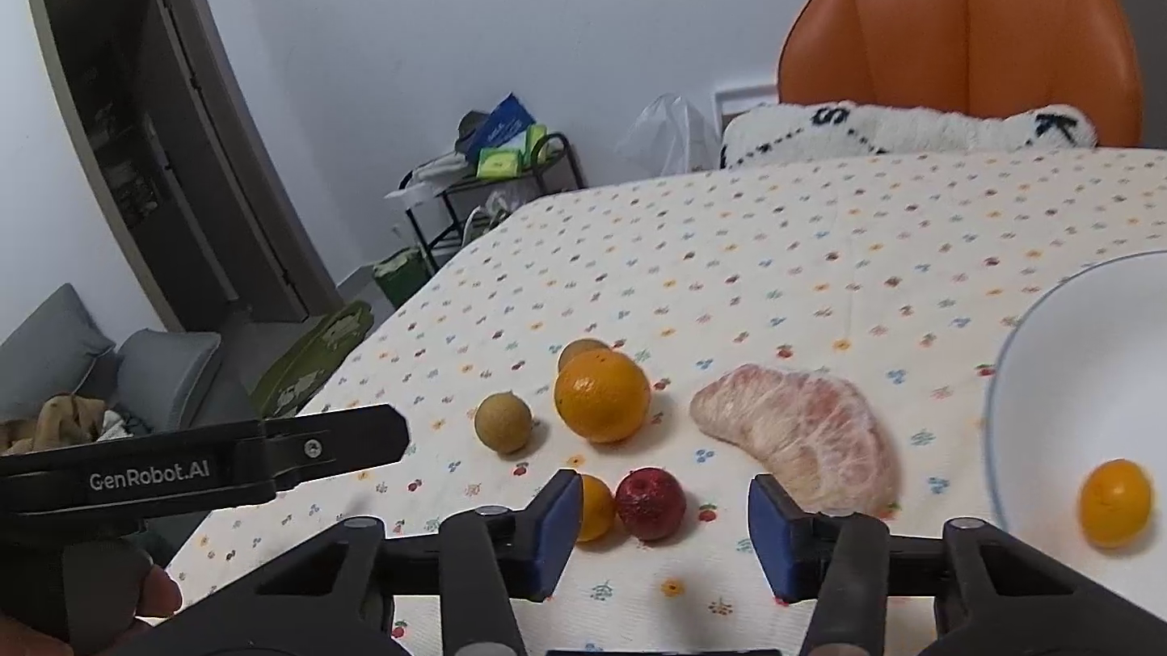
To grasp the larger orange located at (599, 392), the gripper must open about thirty-nine millimetres.
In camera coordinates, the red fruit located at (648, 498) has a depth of one hundred ninety-eight millimetres.
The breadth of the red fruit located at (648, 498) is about twenty-four millimetres.
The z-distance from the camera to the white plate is one hundred seventy-four millimetres.
